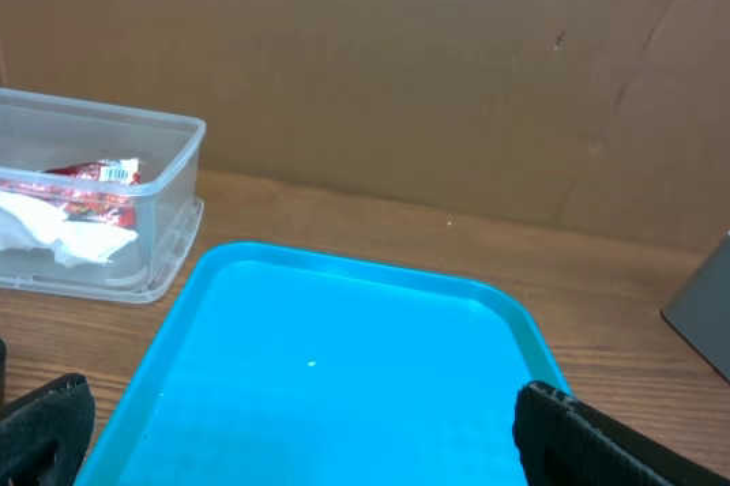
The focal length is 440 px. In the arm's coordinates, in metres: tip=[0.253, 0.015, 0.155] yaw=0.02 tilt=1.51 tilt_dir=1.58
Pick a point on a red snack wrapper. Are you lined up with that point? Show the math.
Red snack wrapper: pixel (91, 206)
Going straight down, the gripper lands: below the picture
Error right in the picture ≈ -0.144 m
Error up in the picture ≈ 0.224 m
Picture right, in the arm's axes = (cos(yaw), sin(yaw)) = (cos(0.02), sin(0.02)) = (1.000, 0.020)
Picture up, in the arm's axes = (-sin(yaw), cos(yaw)) = (-0.020, 1.000)
Move = error right × picture right + error up × picture up = -0.144 × (1.000, 0.020) + 0.224 × (-0.020, 1.000) = (-0.148, 0.221) m
Target = tip + move = (0.253, 0.015) + (-0.148, 0.221) = (0.105, 0.236) m
Length of the move = √((-0.148)² + 0.221²) = 0.266 m
Lined up (within 0.02 m)? 0.266 ≥ 0.02, so no
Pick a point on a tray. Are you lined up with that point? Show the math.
Tray: pixel (337, 369)
Going straight down, the gripper lands: below the picture
Error right in the picture ≈ 0.050 m
Error up in the picture ≈ 0.170 m
Picture right, in the arm's axes = (cos(yaw), sin(yaw)) = (cos(0.02), sin(0.02)) = (1.000, 0.020)
Picture up, in the arm's axes = (-sin(yaw), cos(yaw)) = (-0.020, 1.000)
Move = error right × picture right + error up × picture up = 0.050 × (1.000, 0.020) + 0.170 × (-0.020, 1.000) = (0.047, 0.171) m
Target = tip + move = (0.253, 0.015) + (0.047, 0.171) = (0.300, 0.186) m
Length of the move = √(0.047² + 0.171²) = 0.177 m
Lined up (within 0.02 m)? 0.177 ≥ 0.02, so no
